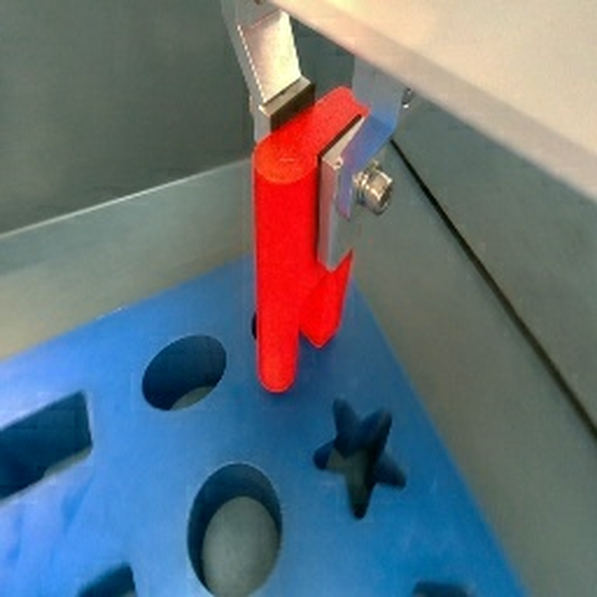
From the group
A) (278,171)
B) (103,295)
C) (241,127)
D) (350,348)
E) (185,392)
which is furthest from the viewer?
(241,127)

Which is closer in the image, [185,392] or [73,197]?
[185,392]

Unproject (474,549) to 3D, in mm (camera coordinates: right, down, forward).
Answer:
(85, 87, 167)

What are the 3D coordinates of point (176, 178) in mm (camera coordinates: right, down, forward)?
(-107, -83, 334)

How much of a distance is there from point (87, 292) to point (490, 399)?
0.302 metres

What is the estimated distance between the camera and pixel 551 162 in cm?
6.1

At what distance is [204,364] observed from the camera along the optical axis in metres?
0.225

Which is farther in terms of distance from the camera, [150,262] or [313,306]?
[150,262]

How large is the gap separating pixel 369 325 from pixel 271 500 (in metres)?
0.093

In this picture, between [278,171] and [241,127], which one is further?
[241,127]

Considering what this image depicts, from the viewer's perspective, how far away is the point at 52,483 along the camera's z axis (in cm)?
16.7

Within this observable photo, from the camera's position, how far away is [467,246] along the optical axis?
32.4 centimetres

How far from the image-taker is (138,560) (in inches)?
6.12

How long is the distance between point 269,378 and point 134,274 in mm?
158

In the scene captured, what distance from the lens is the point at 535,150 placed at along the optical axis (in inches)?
2.43

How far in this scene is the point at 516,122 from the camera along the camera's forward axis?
0.062 metres

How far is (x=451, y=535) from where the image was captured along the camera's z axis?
16.9cm

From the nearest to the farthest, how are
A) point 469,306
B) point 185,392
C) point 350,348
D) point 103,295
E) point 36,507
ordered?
1. point 36,507
2. point 350,348
3. point 185,392
4. point 103,295
5. point 469,306

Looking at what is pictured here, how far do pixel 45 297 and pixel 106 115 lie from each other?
11.5 cm

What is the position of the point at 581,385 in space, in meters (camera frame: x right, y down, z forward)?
(0.204, 0.046, 0.254)

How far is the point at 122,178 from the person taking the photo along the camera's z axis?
1.029 ft

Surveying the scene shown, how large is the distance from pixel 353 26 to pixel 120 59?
254 millimetres

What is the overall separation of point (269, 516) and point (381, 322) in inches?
5.32
